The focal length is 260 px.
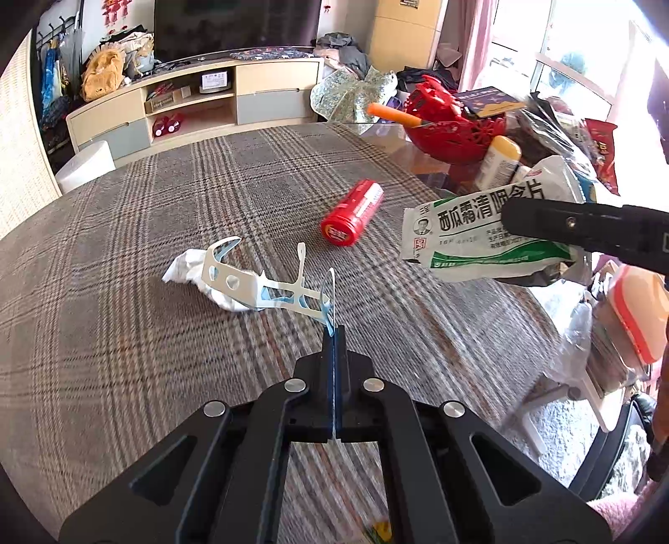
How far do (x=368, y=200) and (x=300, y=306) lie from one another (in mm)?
166

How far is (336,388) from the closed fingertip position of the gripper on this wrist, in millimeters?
50

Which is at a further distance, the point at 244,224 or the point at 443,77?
the point at 443,77

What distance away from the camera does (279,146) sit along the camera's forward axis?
367 mm

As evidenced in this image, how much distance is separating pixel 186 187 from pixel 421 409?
13.18 inches

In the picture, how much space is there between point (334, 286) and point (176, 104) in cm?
146.9

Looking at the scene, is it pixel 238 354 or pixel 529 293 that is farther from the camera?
pixel 529 293

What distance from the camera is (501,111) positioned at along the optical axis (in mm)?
314

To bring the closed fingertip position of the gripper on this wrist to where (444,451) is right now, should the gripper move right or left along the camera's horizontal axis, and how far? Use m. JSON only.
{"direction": "right", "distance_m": 0.030}

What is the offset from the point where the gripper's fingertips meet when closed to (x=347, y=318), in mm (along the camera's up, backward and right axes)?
(-2, -62, 9)

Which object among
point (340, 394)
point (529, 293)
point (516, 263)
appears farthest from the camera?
point (529, 293)

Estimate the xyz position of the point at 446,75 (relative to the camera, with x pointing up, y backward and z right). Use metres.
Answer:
(1.319, -1.254, 0.752)

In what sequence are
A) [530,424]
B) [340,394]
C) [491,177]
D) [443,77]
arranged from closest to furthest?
[340,394] → [530,424] → [491,177] → [443,77]

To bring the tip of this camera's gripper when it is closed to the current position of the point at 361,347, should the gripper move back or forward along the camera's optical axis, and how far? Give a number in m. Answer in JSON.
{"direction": "forward", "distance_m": 0.047}

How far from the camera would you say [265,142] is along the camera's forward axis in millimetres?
373

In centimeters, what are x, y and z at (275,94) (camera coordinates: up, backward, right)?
(97.2, -116.1, -33.3)

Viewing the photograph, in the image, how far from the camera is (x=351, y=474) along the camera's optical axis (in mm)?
120

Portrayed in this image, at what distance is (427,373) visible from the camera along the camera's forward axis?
0.554ft

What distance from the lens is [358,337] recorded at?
183 mm

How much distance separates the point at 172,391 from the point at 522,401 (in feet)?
0.905

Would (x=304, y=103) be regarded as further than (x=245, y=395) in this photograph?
Yes

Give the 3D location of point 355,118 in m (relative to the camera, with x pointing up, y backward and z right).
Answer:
(0.818, -1.223, 0.106)

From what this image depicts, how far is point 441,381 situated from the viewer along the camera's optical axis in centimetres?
16.5

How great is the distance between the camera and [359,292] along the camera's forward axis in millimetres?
208

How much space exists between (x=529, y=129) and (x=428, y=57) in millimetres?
1498

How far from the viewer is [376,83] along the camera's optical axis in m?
1.270

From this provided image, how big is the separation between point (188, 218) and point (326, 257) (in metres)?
0.158
